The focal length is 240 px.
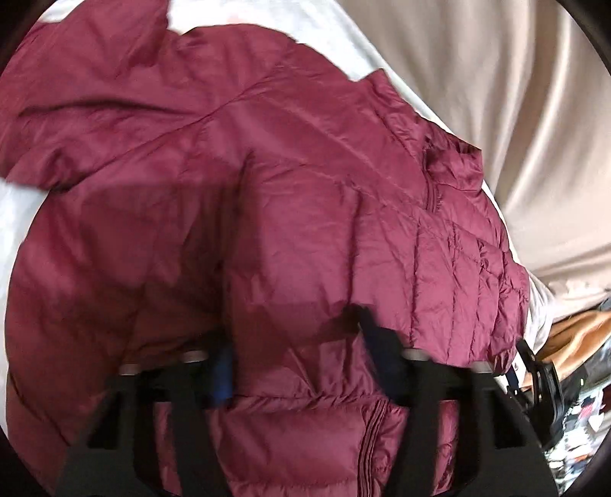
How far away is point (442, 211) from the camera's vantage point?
20.7 centimetres

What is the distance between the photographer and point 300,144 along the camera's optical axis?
14.9cm

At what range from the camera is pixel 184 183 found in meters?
0.110

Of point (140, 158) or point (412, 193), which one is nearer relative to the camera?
point (140, 158)

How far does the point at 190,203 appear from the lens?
0.110 metres

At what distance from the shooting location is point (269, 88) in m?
0.150

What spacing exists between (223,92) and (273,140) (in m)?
0.051

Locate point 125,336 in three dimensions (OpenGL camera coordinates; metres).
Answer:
(-0.085, -0.041, -0.082)

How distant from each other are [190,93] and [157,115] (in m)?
0.025

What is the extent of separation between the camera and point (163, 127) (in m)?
0.105

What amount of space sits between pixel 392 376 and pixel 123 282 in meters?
0.120

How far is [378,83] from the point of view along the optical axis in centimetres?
21.7

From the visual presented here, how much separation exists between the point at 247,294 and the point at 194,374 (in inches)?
1.71

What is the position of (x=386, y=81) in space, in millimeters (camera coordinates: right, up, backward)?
(99, 204, -221)

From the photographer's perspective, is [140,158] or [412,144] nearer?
[140,158]

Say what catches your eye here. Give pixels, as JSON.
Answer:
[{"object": "quilted maroon puffer jacket", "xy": [305, 214]}]

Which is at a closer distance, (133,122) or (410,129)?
(133,122)

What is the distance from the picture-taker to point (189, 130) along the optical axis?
115 millimetres
